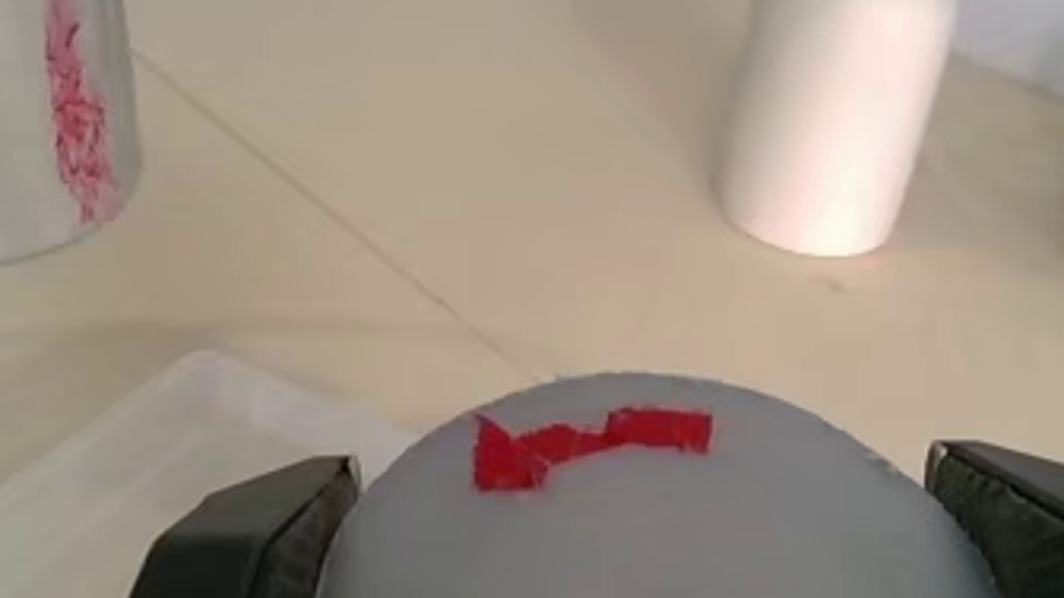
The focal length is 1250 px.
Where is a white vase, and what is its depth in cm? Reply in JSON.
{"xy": [856, 7], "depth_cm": 47.3}
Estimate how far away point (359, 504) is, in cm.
9.1
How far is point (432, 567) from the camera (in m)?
0.084
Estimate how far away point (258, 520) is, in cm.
8.4
